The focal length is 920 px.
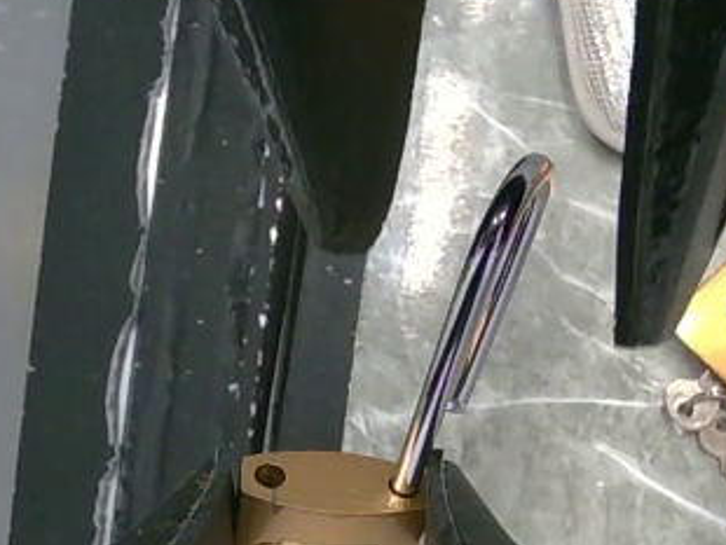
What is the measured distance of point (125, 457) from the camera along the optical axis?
1.338ft

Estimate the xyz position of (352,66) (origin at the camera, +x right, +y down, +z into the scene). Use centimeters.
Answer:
(-0.1, -2.4, 11.2)

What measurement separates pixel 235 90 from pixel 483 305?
0.321 meters

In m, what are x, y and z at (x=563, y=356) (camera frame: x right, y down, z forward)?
(0.080, 0.034, 0.366)

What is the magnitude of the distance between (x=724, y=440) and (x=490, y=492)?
0.092 m

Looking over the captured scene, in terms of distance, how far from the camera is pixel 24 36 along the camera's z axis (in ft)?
1.495

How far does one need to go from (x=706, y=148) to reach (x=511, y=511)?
11.83 inches

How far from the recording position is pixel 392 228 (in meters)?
0.394

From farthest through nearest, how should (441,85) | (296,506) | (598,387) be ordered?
(441,85), (598,387), (296,506)

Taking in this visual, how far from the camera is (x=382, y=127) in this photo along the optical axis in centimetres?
12.2

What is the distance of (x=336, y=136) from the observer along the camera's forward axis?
0.112m

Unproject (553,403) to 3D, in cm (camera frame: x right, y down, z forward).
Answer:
(7.6, 5.2, 36.4)

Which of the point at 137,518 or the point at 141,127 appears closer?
the point at 137,518

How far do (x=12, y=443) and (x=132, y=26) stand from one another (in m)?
0.201

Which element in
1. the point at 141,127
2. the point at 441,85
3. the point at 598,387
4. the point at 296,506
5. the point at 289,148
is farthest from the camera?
the point at 141,127

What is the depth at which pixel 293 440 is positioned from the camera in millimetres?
394

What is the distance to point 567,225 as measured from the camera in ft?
1.225

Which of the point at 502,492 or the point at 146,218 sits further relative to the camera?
the point at 146,218

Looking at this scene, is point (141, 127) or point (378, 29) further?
point (141, 127)

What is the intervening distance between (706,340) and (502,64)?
14.1cm

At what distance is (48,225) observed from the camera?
0.436 metres

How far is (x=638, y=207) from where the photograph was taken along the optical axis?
8.9 centimetres

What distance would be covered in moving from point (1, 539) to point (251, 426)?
13.6 cm
